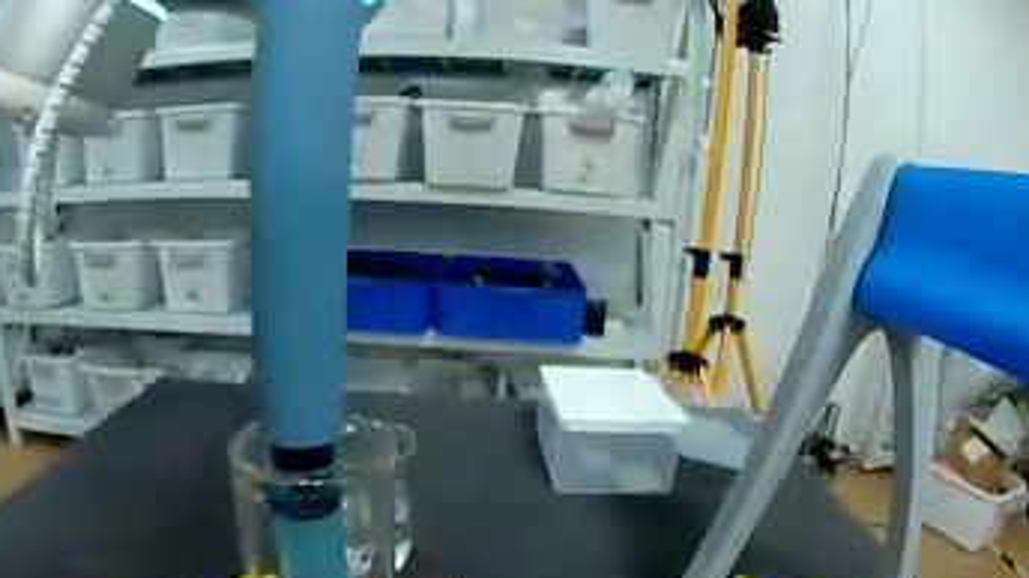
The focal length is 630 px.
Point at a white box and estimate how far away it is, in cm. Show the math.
Location: (474, 142)
Edges: (426, 142), (519, 149)
Span in pixels = sqrt((519 - 426)**2 + (149 - 142)**2) = 93 px
Physical span ~ 24.5 cm
Distance = focal length * physical span / span in pixels = 630 * 24.5 / 93 = 166.0 cm
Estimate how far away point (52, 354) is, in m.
2.017
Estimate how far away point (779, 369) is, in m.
2.428
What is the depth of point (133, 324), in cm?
179.5
